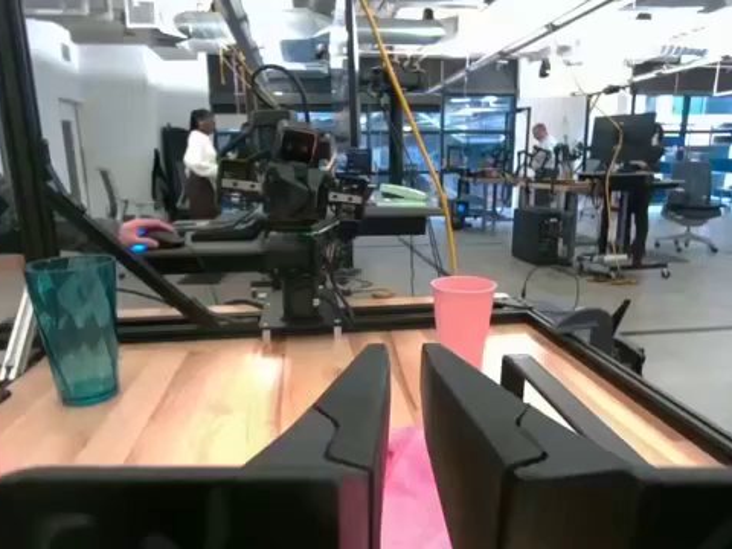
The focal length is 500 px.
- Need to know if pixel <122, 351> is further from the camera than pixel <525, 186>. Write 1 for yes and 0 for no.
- 0
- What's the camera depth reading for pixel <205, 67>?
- 538.6 cm
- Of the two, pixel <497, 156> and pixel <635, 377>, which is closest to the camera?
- pixel <635, 377>
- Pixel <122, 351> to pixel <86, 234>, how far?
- 17.3 cm
